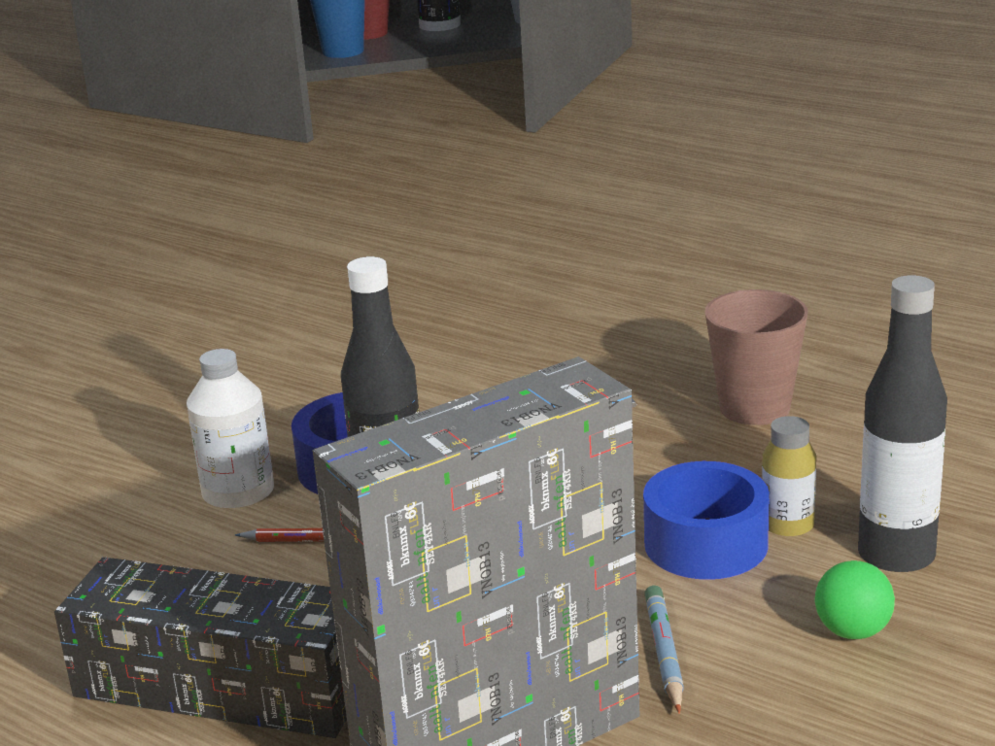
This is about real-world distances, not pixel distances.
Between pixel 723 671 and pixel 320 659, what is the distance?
291mm

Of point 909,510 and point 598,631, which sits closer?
point 598,631

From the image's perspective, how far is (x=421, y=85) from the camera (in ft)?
7.97

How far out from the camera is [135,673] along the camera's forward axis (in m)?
1.19

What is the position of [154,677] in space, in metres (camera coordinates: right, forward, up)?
(-0.242, 1.189, -0.215)

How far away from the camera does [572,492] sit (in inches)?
41.41

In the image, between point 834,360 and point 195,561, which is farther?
point 834,360

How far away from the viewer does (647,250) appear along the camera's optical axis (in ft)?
6.13

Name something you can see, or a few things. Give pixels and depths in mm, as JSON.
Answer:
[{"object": "bottle", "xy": [790, 477], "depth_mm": 1327}]

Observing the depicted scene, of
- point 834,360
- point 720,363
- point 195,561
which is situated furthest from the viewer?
point 834,360

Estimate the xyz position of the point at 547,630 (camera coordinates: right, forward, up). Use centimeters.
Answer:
(3.2, 108.5, -16.6)

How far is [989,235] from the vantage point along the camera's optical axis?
6.063ft

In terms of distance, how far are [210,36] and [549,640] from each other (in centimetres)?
137.6

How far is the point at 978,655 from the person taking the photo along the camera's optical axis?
1.21 meters

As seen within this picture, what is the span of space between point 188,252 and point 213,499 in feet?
1.86

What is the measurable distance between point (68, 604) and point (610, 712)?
38.9 centimetres

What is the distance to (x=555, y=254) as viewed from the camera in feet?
6.14

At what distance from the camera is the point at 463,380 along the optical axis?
1622 mm
